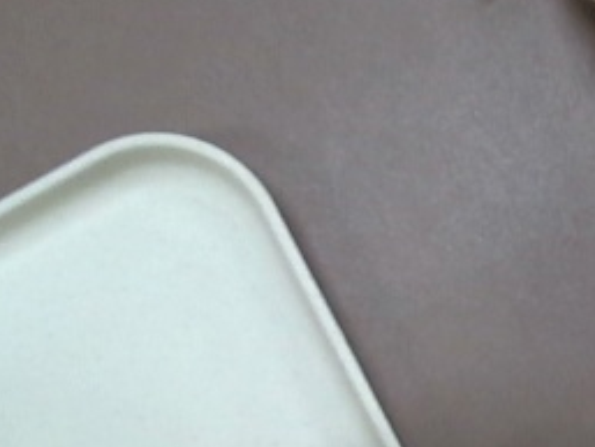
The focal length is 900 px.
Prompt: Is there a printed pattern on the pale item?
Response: No, its flat area looks plain, with no printed pattern visible.

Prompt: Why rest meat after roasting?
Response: To help it keep its juices

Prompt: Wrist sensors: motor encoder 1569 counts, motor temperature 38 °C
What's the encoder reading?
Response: The motor encoder reads 1569 counts.

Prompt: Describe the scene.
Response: A pale, off-white tray with a raised rim and a rounded corner extends in from the lower left. It rests on a plain brownish-grey surface, which is otherwise mostly empty. A small dark area shows at the top right corner, but it's unclear what it is.

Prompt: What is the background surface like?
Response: A plain, dull brownish-grey surface

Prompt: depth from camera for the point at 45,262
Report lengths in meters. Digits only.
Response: 0.250

